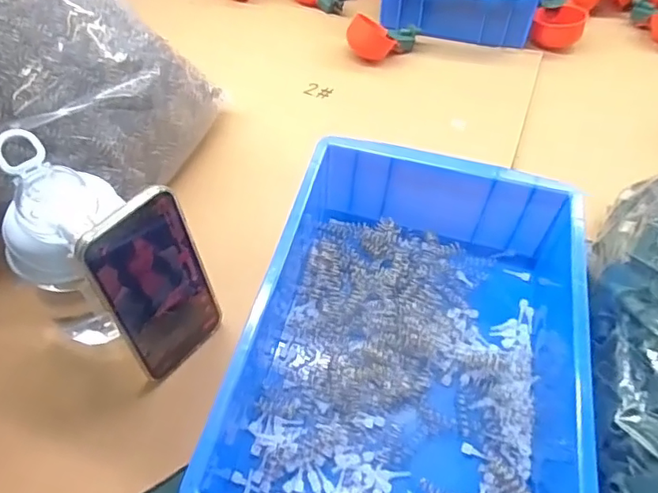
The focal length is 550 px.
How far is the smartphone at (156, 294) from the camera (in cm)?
38.2
